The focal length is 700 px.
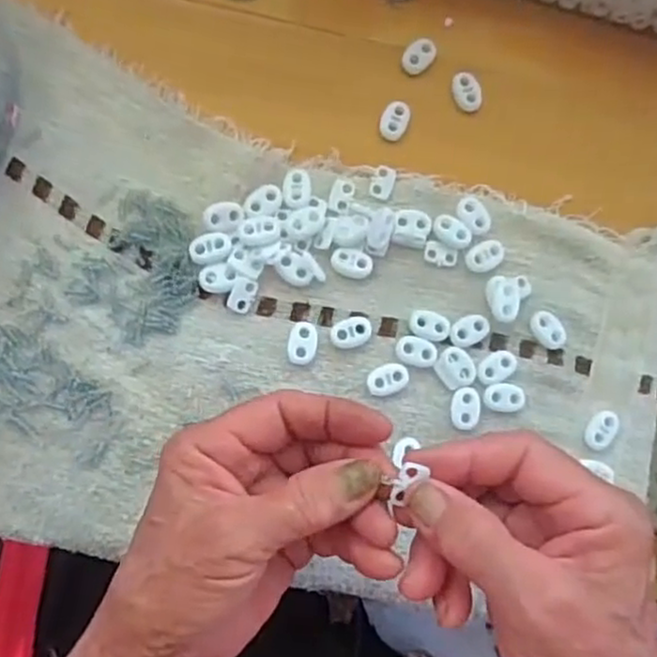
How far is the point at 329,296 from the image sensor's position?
380mm

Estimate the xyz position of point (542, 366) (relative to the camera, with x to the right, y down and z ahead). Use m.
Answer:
(0.117, 0.021, 0.385)

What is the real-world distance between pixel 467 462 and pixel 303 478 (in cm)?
6.3

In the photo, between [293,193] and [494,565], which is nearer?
[494,565]

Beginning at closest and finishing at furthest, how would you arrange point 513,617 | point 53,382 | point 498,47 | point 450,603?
1. point 513,617
2. point 450,603
3. point 53,382
4. point 498,47

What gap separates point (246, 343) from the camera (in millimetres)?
371

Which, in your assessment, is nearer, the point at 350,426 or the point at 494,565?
the point at 494,565

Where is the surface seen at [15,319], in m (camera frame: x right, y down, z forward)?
(-0.160, -0.005, 0.360)

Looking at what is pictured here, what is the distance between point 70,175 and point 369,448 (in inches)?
8.54

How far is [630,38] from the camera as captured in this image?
42.0 cm

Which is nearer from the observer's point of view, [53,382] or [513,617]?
[513,617]

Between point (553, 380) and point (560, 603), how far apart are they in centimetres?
16.6

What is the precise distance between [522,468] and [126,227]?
0.23 meters

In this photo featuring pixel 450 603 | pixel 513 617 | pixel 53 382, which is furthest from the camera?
pixel 53 382

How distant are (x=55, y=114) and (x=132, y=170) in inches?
1.96

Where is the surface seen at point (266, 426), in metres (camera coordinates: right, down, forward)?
(-0.025, 0.040, 0.285)

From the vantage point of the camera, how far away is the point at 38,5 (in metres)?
0.38

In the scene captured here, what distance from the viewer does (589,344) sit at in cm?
39.4

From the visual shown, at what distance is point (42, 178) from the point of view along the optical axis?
37.0 centimetres

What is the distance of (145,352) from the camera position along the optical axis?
14.30 inches

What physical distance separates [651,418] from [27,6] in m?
0.41

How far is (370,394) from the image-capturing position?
1.221 feet

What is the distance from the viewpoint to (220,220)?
0.37 m
